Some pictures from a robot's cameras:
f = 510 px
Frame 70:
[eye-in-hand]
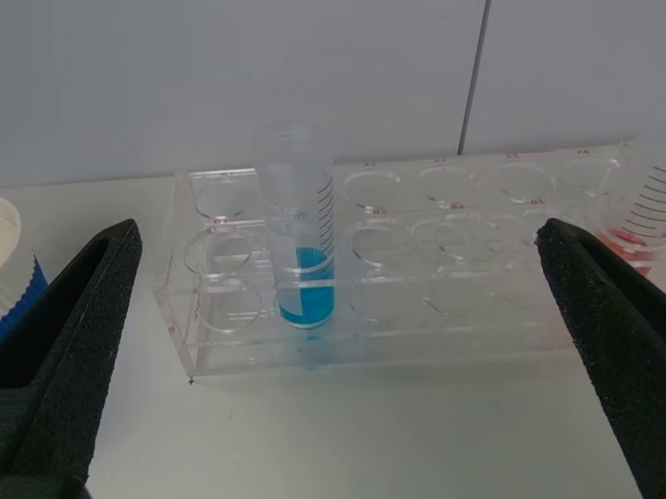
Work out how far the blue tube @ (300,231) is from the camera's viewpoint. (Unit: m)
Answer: 0.201 m
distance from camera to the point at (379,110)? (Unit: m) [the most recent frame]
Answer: 0.361 m
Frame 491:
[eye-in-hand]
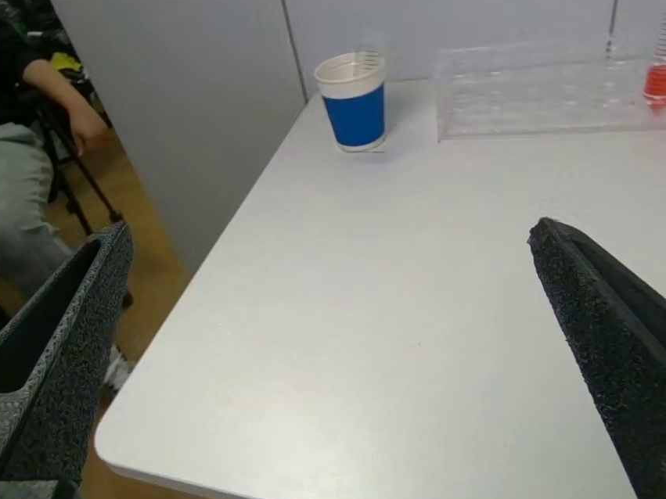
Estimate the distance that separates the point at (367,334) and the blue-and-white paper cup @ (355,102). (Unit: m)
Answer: 0.283 m
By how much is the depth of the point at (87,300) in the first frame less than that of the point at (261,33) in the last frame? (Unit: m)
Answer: 0.657 m
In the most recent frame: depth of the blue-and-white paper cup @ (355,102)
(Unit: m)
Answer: 0.555 m
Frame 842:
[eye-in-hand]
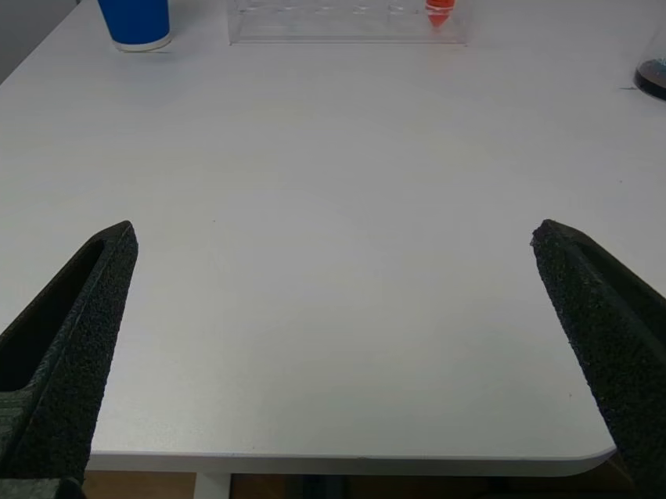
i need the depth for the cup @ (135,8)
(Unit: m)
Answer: 0.463 m
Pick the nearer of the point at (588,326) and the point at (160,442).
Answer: The point at (588,326)
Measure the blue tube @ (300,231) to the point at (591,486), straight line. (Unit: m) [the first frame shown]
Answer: 0.180 m
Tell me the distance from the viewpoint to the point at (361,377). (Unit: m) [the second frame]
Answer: 0.354 m
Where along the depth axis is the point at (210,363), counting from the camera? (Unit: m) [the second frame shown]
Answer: 0.387 m
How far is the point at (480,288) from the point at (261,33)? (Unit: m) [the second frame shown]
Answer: 0.539 m
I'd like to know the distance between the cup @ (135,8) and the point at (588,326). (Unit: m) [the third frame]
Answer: 0.497 m
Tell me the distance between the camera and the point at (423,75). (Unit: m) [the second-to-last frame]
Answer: 0.723 m
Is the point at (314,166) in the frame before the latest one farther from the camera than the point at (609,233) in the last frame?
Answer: Yes
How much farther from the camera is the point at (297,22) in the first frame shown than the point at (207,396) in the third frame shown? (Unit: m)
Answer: 0.085 m
